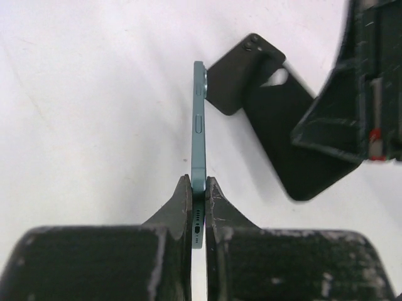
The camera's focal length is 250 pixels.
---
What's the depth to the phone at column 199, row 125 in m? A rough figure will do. 0.14
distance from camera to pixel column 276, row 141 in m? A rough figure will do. 0.24
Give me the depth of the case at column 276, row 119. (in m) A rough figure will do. 0.25
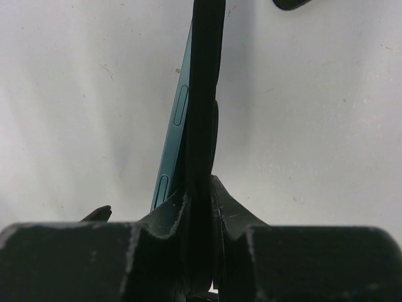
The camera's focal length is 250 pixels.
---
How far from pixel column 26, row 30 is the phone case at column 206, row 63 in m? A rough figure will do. 0.23
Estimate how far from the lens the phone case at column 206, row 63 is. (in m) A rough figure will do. 0.11
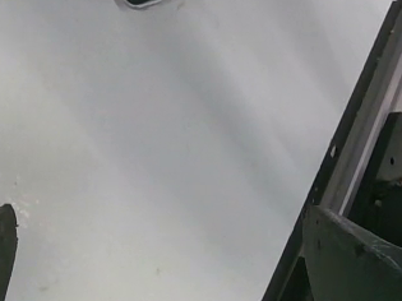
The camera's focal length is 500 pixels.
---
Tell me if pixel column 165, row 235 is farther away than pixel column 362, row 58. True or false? False
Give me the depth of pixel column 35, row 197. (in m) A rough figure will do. 0.21
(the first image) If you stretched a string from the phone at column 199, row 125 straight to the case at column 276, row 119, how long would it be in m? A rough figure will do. 0.13
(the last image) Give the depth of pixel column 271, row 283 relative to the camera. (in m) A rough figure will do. 0.33
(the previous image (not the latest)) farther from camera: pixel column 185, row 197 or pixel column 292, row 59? pixel column 292, row 59
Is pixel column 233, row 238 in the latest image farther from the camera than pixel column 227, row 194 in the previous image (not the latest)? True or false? True
